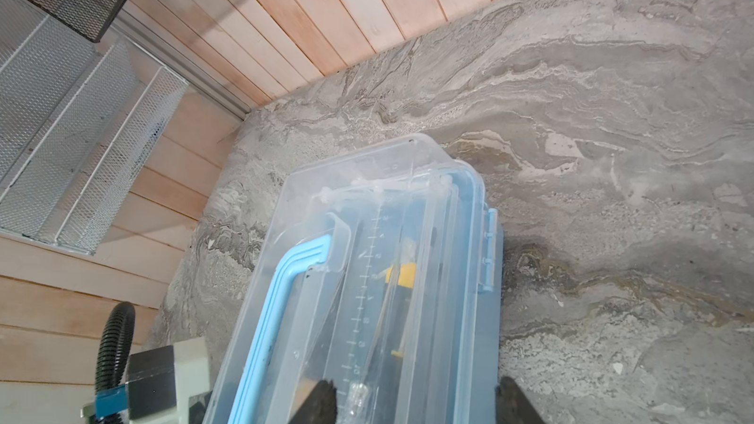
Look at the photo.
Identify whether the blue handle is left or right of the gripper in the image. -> left
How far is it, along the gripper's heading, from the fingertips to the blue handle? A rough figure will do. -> 103 millimeters
